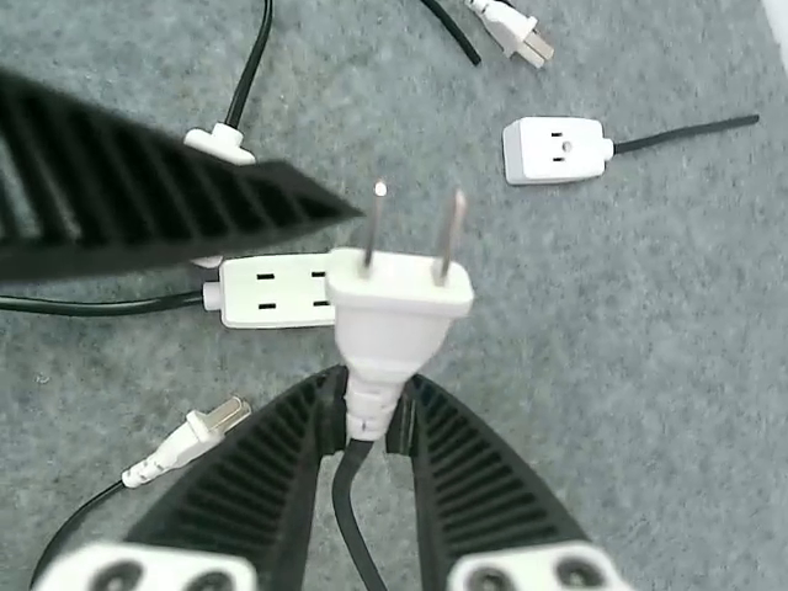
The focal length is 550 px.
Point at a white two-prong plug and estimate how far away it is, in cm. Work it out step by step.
Position in the image: (397, 297)
Opposite edges: (337, 321), (469, 308)
Apparent size = √((469 − 337)² + (321 − 308)²) = 133 px
Physical size ≈ 2.1 cm
Depth = focal length × physical size / apparent size = 550 × 2.1 / 133 = 8.7 cm
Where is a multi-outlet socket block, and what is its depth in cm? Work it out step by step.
Position in the image: (273, 294)
Opposite edges: (267, 256), (271, 328)
Apparent size = √((271 − 267)² + (328 − 256)²) = 72 px
Physical size ≈ 2.9 cm
Depth = focal length × physical size / apparent size = 550 × 2.9 / 72 = 22.2 cm
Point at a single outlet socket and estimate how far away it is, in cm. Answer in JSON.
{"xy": [557, 148], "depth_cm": 27.1}
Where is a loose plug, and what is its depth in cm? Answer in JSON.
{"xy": [191, 438], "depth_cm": 21.8}
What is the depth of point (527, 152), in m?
0.267
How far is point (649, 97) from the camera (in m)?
0.317
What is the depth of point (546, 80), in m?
0.292
